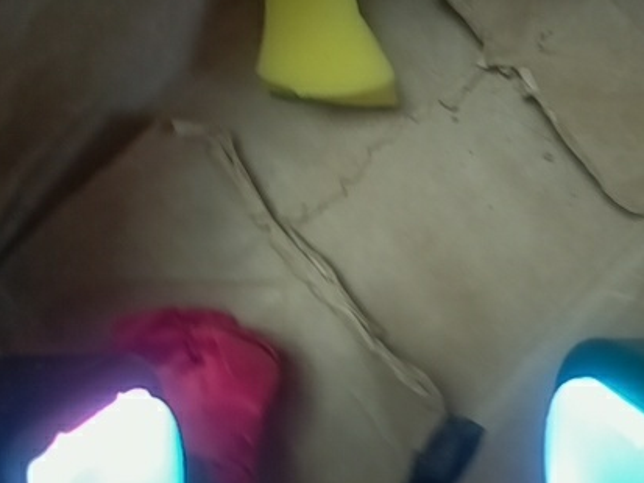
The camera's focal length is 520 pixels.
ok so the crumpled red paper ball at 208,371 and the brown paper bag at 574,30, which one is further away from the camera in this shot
The brown paper bag.

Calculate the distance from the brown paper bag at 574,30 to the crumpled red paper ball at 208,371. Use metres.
0.191 m.

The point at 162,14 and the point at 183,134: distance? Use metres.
0.045 m.

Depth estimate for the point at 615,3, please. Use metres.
0.193 m.

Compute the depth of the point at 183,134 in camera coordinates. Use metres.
0.199 m.

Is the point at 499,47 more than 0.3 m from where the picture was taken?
No.

